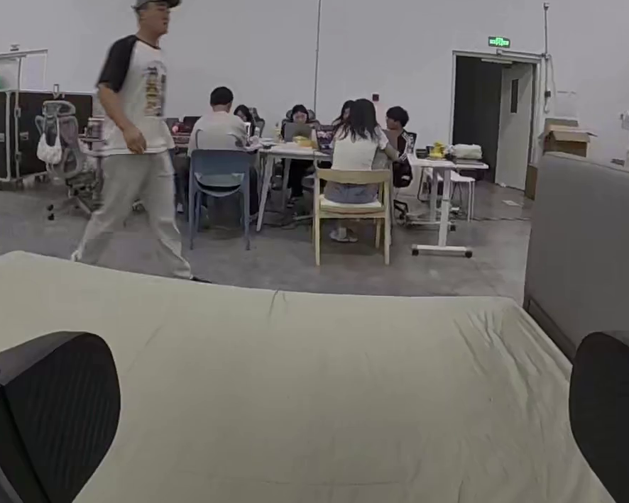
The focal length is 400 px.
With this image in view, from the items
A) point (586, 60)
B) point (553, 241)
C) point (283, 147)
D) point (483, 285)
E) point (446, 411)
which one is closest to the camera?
point (446, 411)

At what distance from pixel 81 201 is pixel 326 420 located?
153.46 inches

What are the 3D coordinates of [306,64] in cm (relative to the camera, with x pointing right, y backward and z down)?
(-14.5, -549.6, -272.0)

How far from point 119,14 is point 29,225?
13.794 ft

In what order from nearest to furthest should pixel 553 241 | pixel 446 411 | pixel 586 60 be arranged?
1. pixel 446 411
2. pixel 553 241
3. pixel 586 60

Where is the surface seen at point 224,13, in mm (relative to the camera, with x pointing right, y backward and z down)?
(-1443, -5298, -3535)

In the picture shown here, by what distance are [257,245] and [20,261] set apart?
6.945 feet

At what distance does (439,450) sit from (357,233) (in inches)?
121.13

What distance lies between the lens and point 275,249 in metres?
3.31

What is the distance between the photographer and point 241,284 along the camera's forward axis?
261.7 cm

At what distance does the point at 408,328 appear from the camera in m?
1.17

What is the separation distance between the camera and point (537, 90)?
212.48 inches

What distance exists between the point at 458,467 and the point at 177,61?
639.6 cm

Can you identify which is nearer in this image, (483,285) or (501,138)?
(483,285)

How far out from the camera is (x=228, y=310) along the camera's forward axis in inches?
48.70

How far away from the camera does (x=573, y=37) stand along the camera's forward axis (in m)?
5.02

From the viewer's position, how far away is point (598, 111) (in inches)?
212.52

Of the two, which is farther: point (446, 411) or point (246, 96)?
point (246, 96)

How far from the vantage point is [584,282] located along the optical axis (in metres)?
0.88

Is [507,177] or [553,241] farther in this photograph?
[507,177]

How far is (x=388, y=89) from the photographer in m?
5.55

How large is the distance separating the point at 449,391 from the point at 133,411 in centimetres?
67.9

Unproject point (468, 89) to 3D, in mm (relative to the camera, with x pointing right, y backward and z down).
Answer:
(2648, -6170, -2699)
